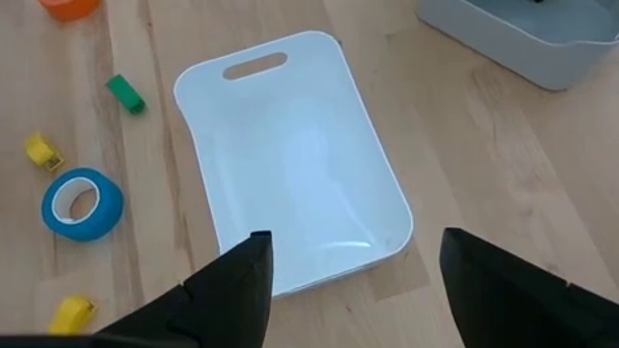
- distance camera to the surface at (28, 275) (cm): 37.8
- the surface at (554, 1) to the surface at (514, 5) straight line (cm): 4.2
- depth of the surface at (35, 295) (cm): 37.1
